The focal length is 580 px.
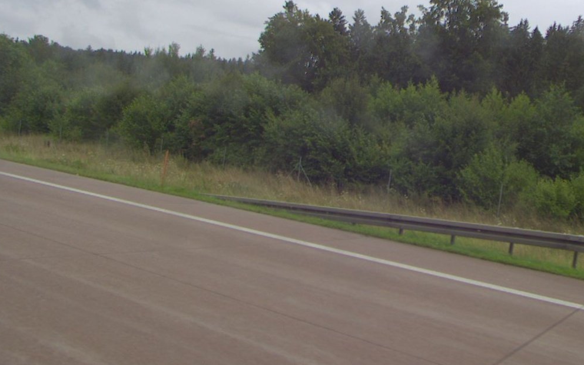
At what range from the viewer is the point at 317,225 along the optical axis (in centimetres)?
1376

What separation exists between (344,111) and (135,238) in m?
23.3

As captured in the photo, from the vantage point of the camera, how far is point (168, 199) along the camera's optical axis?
15827mm

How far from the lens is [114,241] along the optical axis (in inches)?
340

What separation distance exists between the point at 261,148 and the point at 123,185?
1596 cm

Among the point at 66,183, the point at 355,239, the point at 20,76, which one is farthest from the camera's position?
the point at 20,76

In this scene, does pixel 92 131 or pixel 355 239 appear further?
pixel 92 131

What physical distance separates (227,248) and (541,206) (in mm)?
18481

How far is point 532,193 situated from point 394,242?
60.3ft

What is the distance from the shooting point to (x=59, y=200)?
42.2 feet

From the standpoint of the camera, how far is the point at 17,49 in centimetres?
7399

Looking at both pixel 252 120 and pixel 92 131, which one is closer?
pixel 252 120

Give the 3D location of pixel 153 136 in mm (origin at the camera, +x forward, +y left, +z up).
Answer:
(39397, 8813, 2898)

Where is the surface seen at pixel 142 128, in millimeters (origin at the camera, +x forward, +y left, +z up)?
(39181, 9479, 3359)

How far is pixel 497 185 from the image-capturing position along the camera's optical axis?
25049 mm

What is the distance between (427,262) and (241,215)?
537cm

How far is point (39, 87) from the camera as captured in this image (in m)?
55.0

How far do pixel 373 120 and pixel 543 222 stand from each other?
49.6 feet

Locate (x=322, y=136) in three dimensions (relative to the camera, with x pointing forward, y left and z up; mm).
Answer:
(30119, -1673, 2271)

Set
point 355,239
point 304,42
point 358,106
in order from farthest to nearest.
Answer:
point 304,42
point 358,106
point 355,239

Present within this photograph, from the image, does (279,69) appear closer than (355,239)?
No

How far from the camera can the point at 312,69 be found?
7920cm

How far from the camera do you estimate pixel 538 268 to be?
35.1 ft
